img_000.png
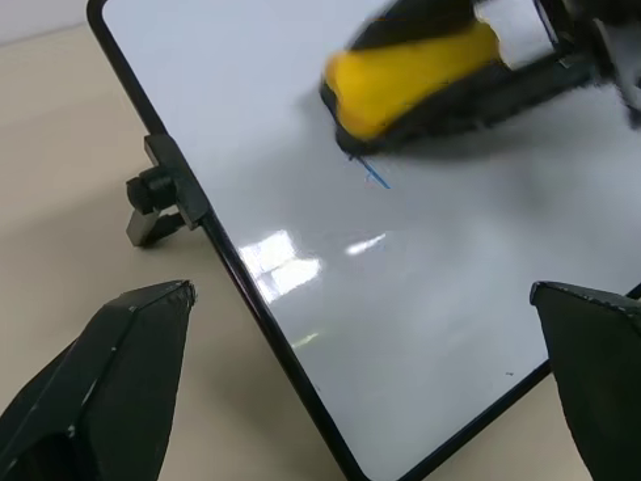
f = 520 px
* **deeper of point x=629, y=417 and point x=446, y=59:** Point x=446, y=59
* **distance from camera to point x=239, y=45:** 0.196 metres
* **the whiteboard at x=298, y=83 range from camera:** 0.198 metres
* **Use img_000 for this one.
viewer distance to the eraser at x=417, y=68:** 0.182 metres
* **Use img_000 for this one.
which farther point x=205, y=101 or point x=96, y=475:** Point x=205, y=101
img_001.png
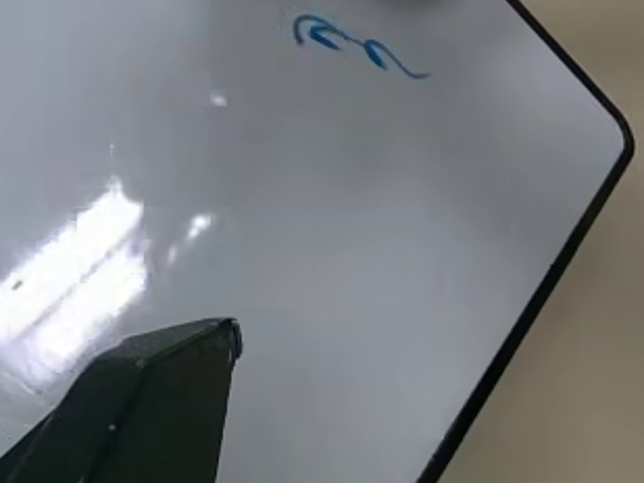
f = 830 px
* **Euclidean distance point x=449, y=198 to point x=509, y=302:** 0.035 metres
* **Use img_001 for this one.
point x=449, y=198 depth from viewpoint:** 0.237 metres
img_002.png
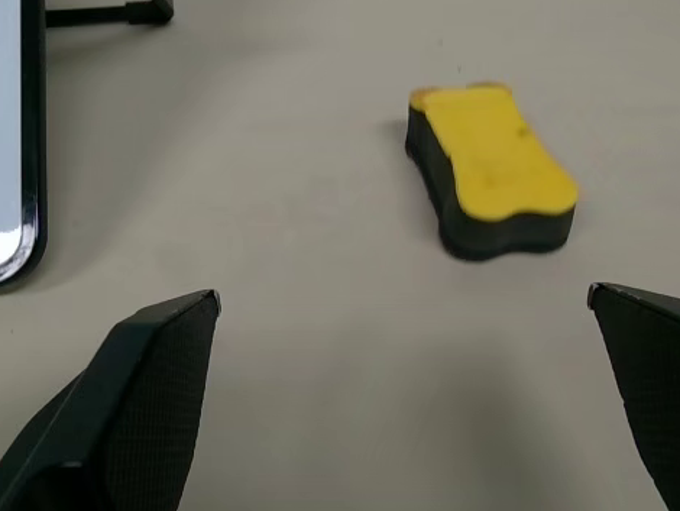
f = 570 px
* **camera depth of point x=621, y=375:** 0.093 metres
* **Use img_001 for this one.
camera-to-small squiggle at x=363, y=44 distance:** 0.246 metres
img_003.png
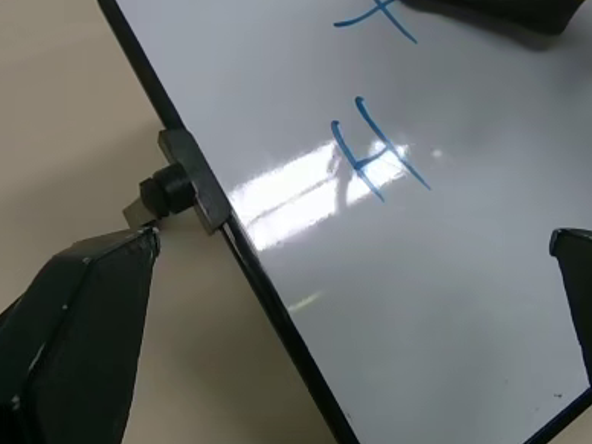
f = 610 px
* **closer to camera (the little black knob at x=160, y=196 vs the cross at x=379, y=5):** The little black knob
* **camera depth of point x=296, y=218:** 0.185 metres
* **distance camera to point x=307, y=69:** 0.198 metres
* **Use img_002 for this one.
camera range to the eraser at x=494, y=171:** 0.170 metres
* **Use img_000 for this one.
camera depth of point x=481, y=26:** 0.187 metres
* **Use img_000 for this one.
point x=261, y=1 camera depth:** 0.204 metres
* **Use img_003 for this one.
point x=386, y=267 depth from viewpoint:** 0.189 metres
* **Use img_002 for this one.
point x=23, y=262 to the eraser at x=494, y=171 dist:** 0.137 metres
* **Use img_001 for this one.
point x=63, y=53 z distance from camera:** 0.206 metres
